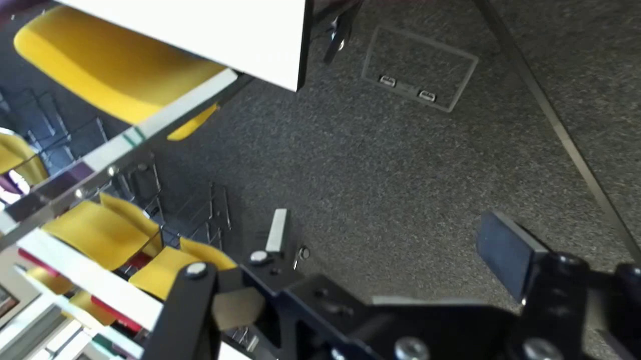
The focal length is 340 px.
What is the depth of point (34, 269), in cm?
321.9
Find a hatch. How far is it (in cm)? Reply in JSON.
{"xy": [419, 67], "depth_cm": 115.6}
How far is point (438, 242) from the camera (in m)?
1.63
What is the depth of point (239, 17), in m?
0.47
